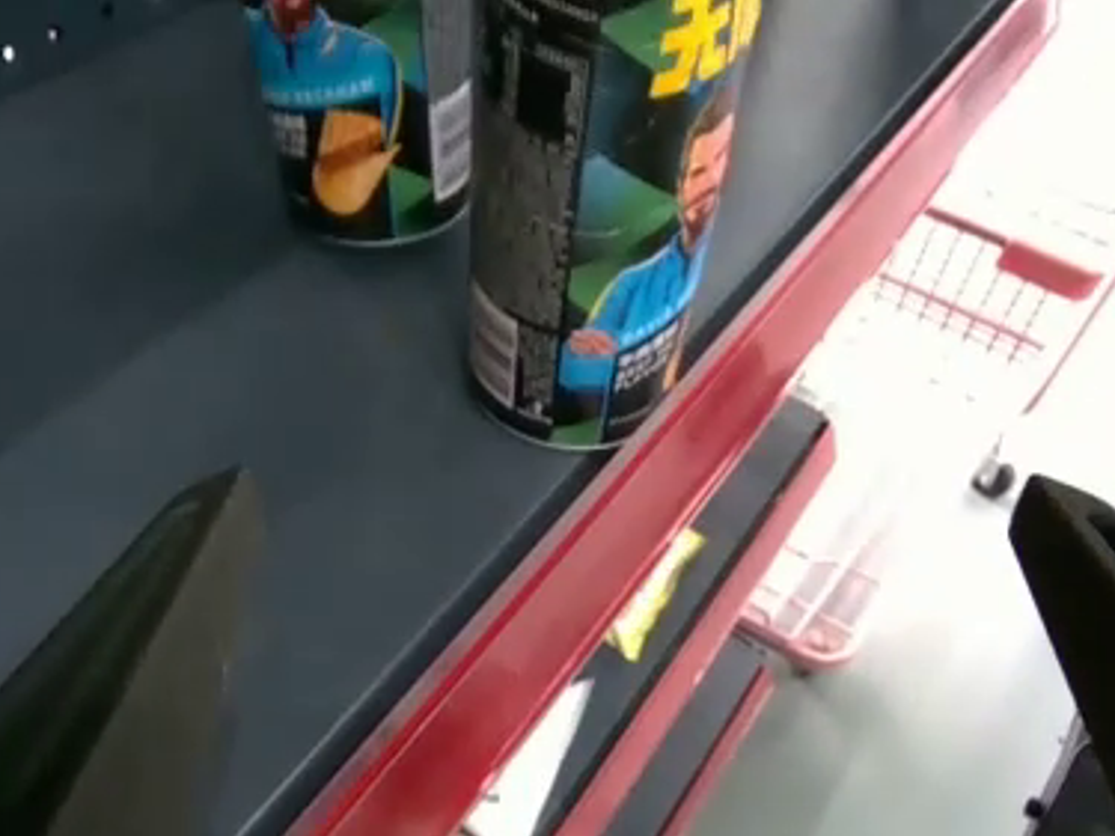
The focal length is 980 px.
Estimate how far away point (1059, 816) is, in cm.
45.0
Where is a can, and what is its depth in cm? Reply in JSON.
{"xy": [608, 69], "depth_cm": 21.3}
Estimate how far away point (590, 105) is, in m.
0.220
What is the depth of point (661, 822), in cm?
111.0
